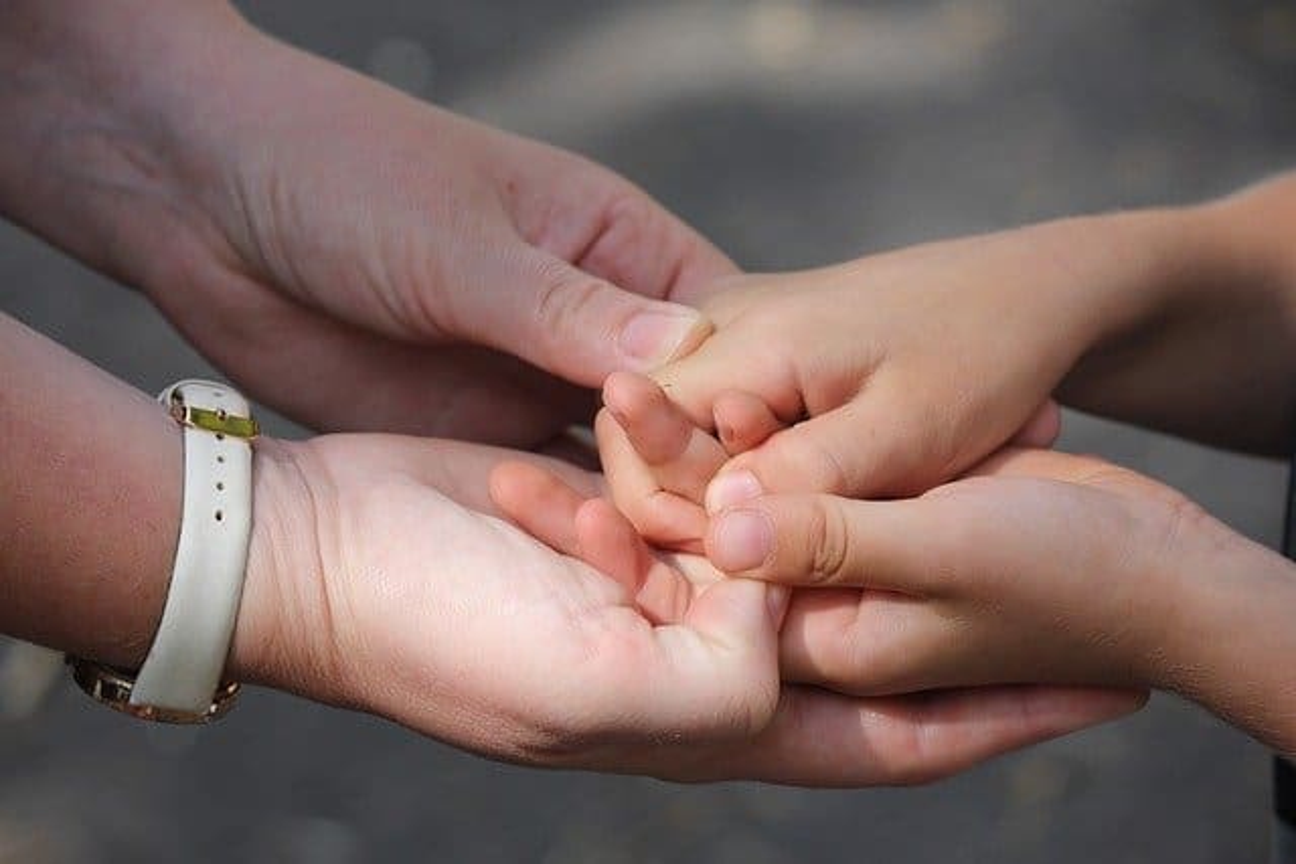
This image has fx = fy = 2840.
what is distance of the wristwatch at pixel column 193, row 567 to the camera Depth: 0.565 m.
